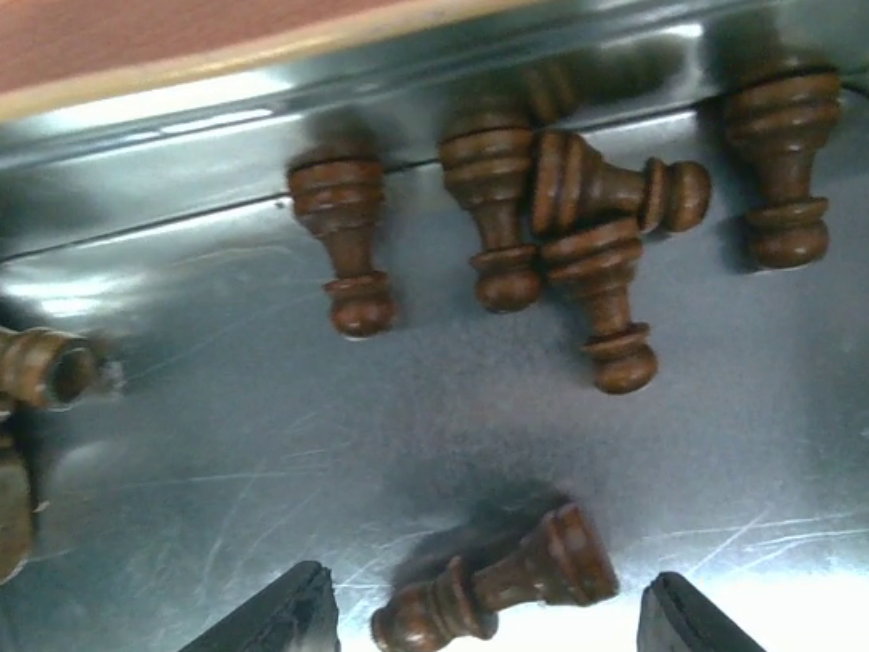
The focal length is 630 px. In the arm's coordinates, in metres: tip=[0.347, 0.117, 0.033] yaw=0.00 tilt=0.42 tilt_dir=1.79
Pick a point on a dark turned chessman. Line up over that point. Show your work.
Dark turned chessman: pixel (558, 567)
Where the gripper would land: (501, 567)
Offset right in the image ≈ 0.009 m
Offset up in the image ≈ 0.002 m
Image right, in the arm's axes = (cos(yaw), sin(yaw)) = (cos(0.00), sin(0.00)) = (1.000, 0.000)
Image up, in the arm's axes = (-sin(yaw), cos(yaw)) = (0.000, 1.000)
Move = offset right * image right + offset up * image up = 0.009 * (1.000, 0.000) + 0.002 * (0.000, 1.000) = (0.009, 0.002) m
New position = tip + move = (0.347, 0.117) + (0.009, 0.002) = (0.356, 0.119) m
Length of the move = sqrt(0.009^2 + 0.002^2) = 0.009 m
Lined up already (within 0.02 m)? 0.009 < 0.02, so yes
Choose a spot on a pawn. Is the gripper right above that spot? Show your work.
Pawn: pixel (579, 188)
Where the gripper would land: (501, 567)
Offset right in the image ≈ 0.012 m
Offset up in the image ≈ 0.061 m
Image right, in the arm's axes = (cos(yaw), sin(yaw)) = (cos(0.00), sin(0.00)) = (1.000, 0.000)
Image up, in the arm's axes = (-sin(yaw), cos(yaw)) = (0.000, 1.000)
Move = offset right * image right + offset up * image up = 0.012 * (1.000, 0.000) + 0.061 * (0.000, 1.000) = (0.012, 0.061) m
New position = tip + move = (0.347, 0.117) + (0.012, 0.061) = (0.359, 0.178) m
Length of the move = sqrt(0.012^2 + 0.061^2) = 0.062 m
Lined up (within 0.02 m)? 0.062 >= 0.02, so no
